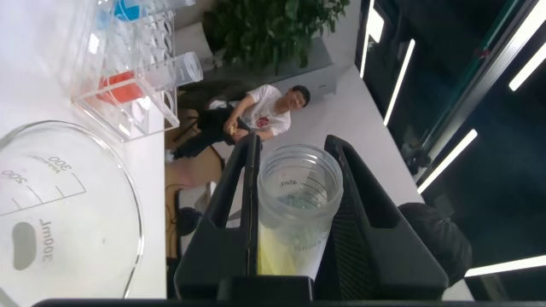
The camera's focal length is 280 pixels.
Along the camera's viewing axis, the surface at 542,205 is 3.13 metres out.
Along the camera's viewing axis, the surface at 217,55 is 3.16 metres out.
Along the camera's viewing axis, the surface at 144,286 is 0.30 metres out.
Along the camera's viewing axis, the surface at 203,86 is 2.41 metres out.
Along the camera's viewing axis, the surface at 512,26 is 2.49 metres out.
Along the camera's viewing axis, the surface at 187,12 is 2.87 metres out.
